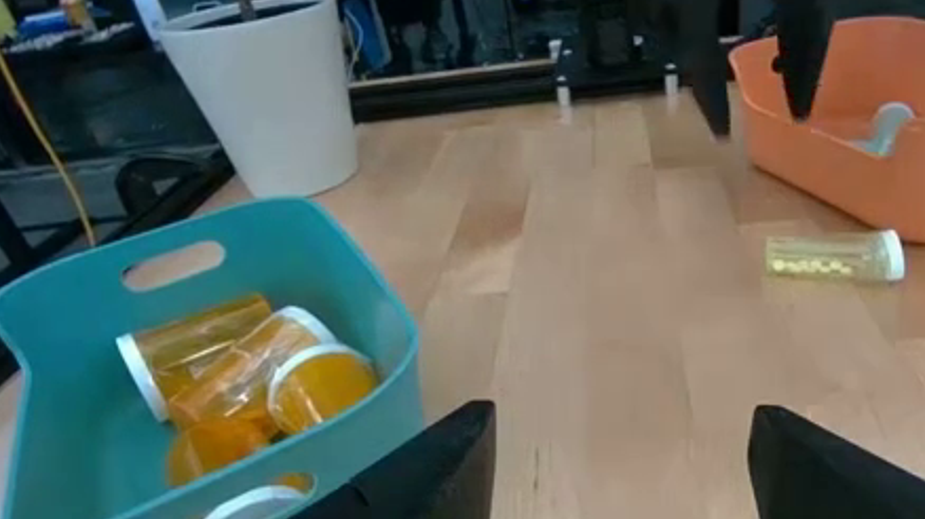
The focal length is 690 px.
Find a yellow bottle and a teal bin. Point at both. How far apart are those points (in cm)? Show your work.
Yellow bottle: pixel (326, 378), depth ≈ 29.3 cm
Teal bin: pixel (58, 323), depth ≈ 32.3 cm
Gap across the image ≈ 14.1 cm
Depth gap = 32.3 - 29.3 = 3.0 cm
Straight-line distance = √(gap across the image² + depth gap²) = √(14.1² + 3.0²) = 14.4 cm
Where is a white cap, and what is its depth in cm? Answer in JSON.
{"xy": [265, 501], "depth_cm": 20.6}
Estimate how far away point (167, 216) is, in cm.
56.2
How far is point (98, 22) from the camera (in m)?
2.011
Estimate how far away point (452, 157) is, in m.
0.626
